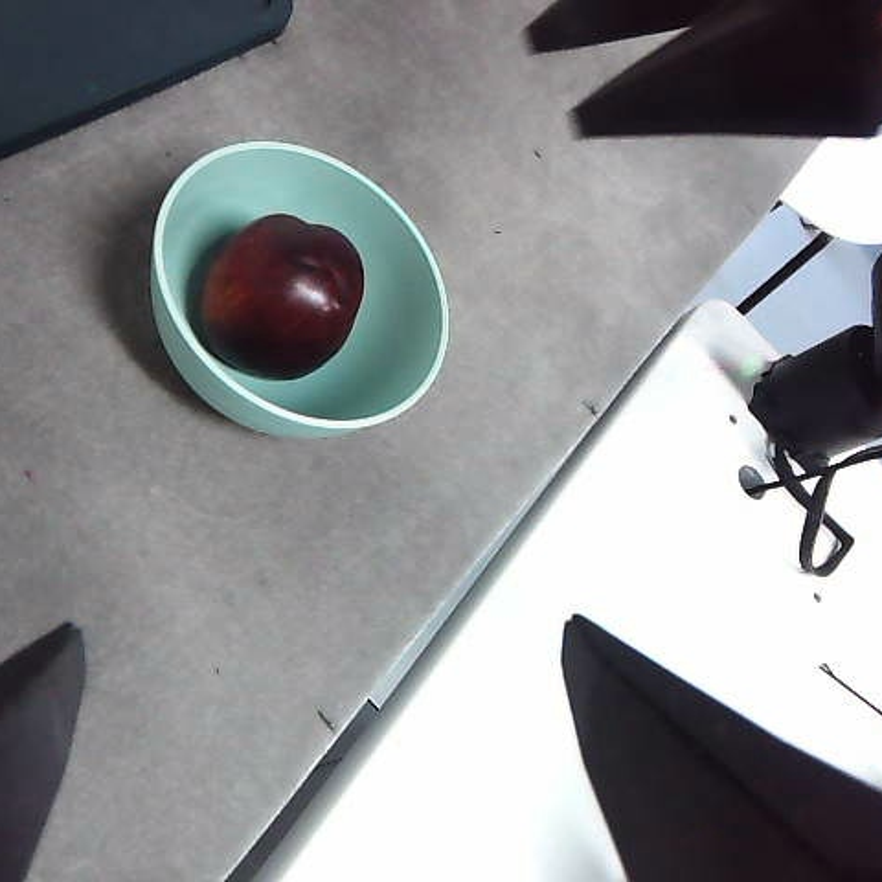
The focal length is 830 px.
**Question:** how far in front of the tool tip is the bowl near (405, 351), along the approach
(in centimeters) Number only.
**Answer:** 22.5

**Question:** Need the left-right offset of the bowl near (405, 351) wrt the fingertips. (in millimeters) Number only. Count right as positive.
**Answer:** 31

